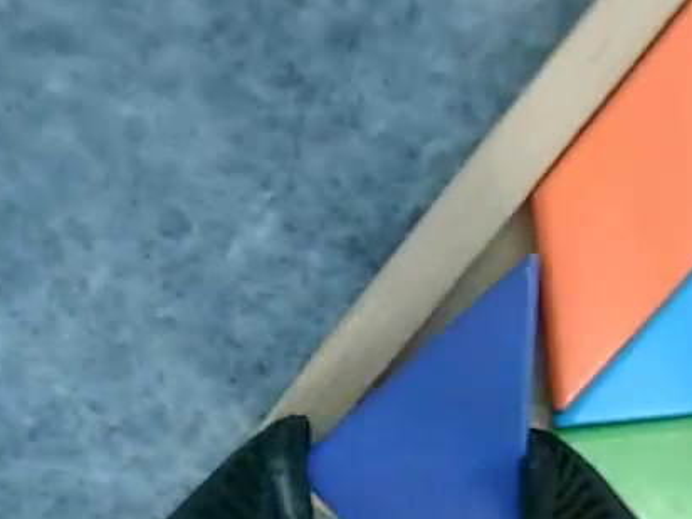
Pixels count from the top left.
**the depth at the square wooden tray at (452,241)?**
0.110m

**the depth at point (644,427)?**
0.112m

**the depth at point (571,254)?**
0.107m

**the depth at point (241,5)?**
0.115m

**the depth at point (200,385)?**
0.131m

**the depth at point (652,420)?**
0.111m

**how far point (241,5) from the square wooden tray at (452,241)**
0.046m

